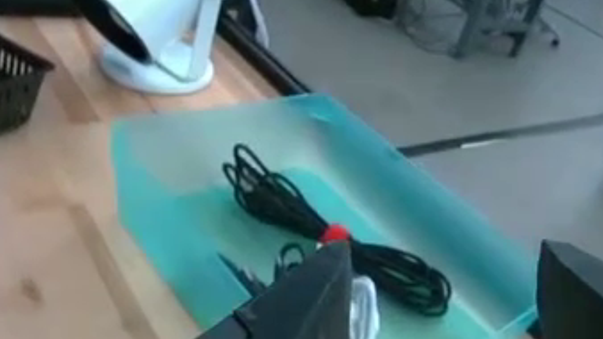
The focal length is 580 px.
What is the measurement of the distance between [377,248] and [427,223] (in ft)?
0.169

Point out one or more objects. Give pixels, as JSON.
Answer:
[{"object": "thin black cable", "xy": [341, 236]}]

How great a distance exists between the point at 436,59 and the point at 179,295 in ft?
9.848

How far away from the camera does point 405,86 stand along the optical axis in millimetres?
2795

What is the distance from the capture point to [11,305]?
342 mm

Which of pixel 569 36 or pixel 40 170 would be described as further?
pixel 569 36

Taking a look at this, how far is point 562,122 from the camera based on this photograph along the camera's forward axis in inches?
114.53

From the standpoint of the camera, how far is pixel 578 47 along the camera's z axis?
4066 millimetres

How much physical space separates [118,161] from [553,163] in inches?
97.47

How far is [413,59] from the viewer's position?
10.120ft

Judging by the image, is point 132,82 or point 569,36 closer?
point 132,82

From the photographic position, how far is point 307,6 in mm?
3316

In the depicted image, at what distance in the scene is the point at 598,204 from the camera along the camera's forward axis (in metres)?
2.309

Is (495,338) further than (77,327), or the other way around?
(77,327)

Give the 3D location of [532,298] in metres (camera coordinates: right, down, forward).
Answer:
(0.154, 0.087, 0.370)

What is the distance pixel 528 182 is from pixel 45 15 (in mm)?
2092

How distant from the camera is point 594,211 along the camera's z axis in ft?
7.416

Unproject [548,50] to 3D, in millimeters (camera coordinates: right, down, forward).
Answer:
(1705, -825, 3809)
